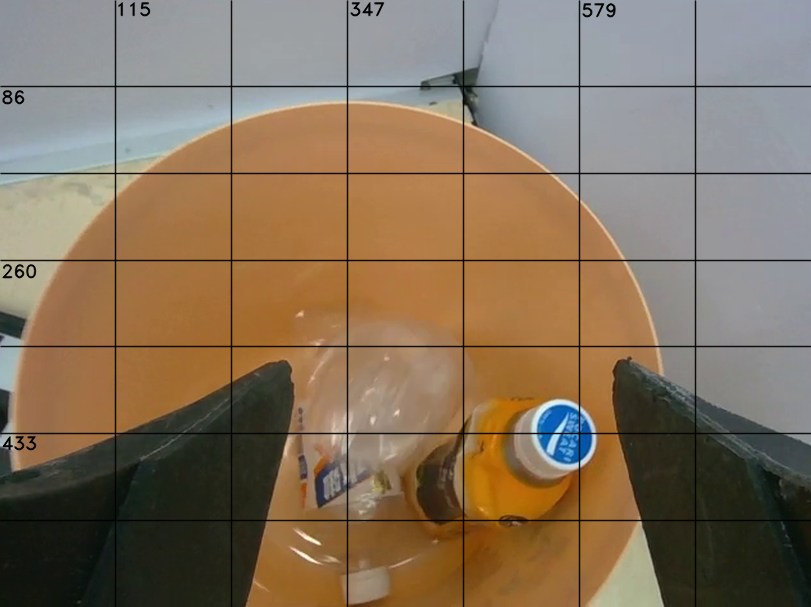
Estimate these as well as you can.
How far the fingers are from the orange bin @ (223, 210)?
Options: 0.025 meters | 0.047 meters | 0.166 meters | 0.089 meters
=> 0.166 meters
